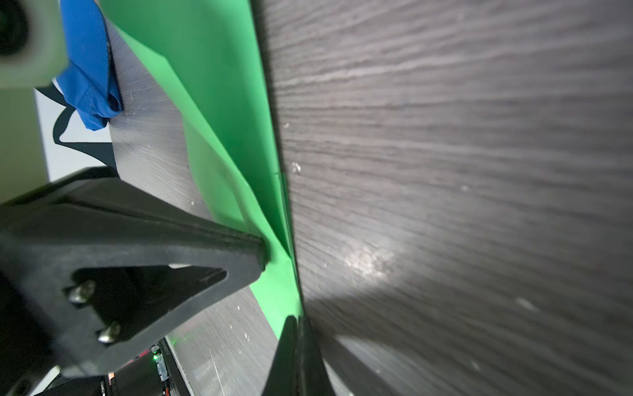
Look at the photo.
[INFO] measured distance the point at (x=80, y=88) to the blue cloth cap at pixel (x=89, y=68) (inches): 1.1
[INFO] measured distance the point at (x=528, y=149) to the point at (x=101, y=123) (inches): 21.5
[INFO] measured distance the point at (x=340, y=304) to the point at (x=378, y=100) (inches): 2.5
